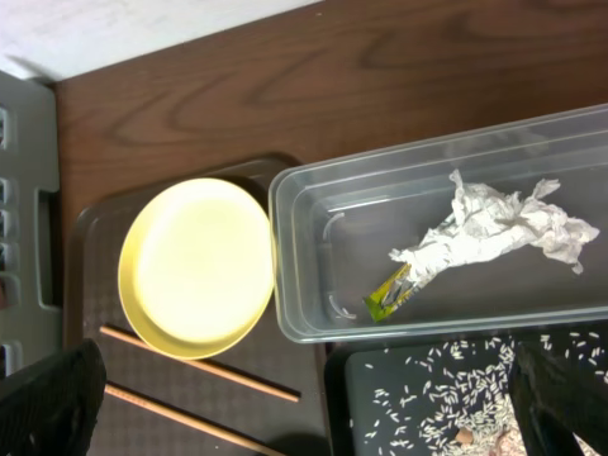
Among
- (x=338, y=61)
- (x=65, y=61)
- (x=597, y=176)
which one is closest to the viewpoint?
(x=597, y=176)

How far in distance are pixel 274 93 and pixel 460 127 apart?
20.4 centimetres

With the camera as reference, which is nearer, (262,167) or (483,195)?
(483,195)

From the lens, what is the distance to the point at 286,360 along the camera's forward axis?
0.392m

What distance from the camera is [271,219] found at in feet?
1.044

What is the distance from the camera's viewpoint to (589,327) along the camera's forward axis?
12.75 inches

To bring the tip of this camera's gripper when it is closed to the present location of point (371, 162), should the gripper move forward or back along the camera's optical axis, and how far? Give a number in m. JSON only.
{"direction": "forward", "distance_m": 0.221}

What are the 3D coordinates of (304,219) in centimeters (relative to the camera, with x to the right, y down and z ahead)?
(0.0, -0.7, 36.3)

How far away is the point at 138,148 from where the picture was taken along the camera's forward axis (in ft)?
1.654

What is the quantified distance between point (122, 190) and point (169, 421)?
27.0 centimetres

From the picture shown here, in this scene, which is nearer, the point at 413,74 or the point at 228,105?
the point at 413,74

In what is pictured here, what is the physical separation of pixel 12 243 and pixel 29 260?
0.026 metres

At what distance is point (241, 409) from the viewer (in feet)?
1.299

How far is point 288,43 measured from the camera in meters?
0.470

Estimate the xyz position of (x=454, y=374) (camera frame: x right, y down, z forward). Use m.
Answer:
(0.126, 0.123, 0.346)

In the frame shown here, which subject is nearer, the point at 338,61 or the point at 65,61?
the point at 338,61

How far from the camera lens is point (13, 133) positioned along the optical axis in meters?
0.472

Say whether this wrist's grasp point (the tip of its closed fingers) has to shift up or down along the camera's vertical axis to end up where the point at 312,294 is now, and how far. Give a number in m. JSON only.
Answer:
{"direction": "down", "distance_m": 0.023}

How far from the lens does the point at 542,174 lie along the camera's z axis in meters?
0.354

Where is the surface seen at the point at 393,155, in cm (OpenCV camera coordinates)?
(6.7, -5.5, 30.9)

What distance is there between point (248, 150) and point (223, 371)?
23.5 cm

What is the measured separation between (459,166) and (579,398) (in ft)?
0.950

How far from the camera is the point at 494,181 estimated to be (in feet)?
1.189

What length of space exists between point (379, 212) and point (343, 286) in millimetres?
78

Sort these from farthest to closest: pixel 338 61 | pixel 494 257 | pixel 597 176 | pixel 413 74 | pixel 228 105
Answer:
pixel 228 105
pixel 338 61
pixel 413 74
pixel 597 176
pixel 494 257

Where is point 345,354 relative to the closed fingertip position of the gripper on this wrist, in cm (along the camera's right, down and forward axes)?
(3.8, 8.0, 28.0)

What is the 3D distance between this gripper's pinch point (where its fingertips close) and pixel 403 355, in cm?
29.1
